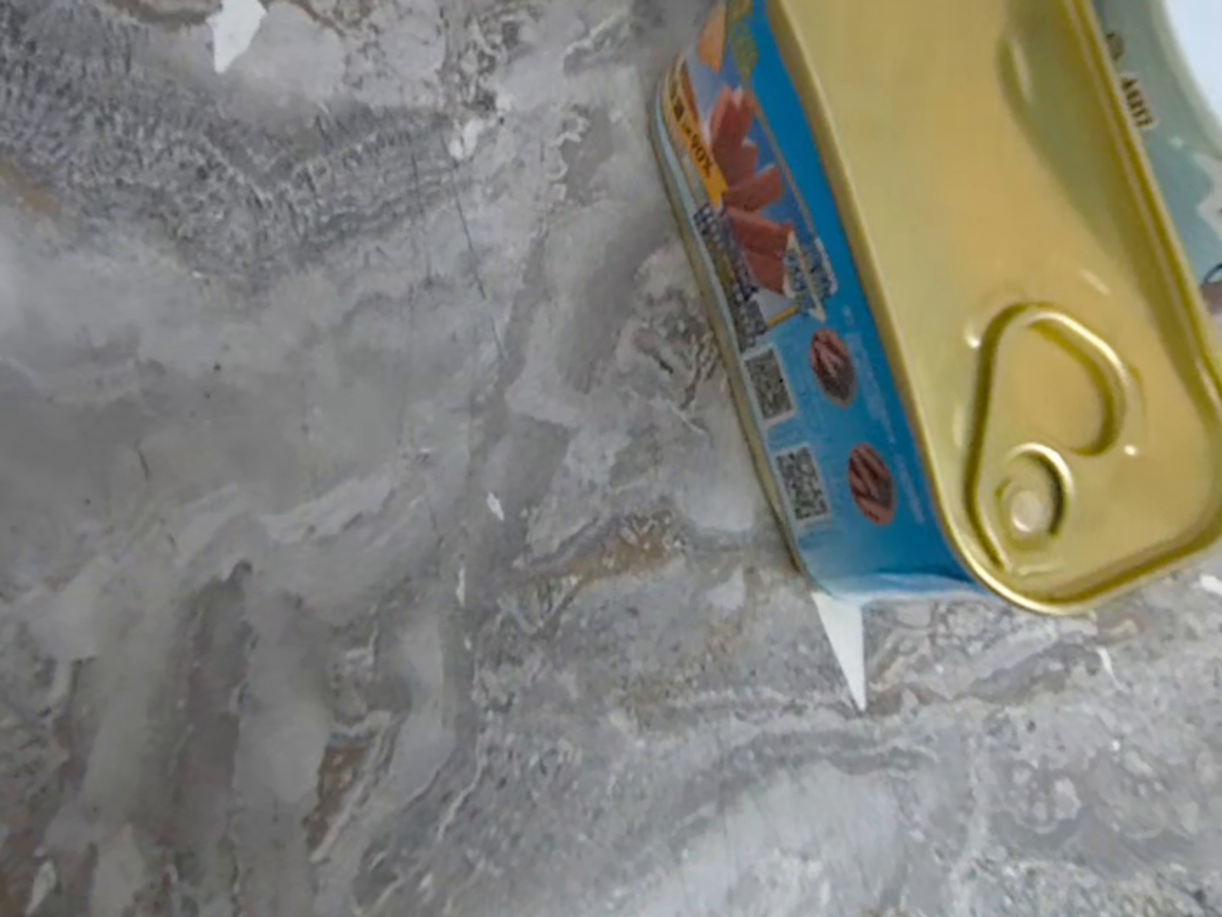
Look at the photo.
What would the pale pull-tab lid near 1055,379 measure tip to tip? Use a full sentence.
At full length, the pale pull-tab lid near 1055,379 measures close to 35 millimetres.

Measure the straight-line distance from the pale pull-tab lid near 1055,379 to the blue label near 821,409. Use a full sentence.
The actual distance between the pale pull-tab lid near 1055,379 and the blue label near 821,409 is close to 33 millimetres.

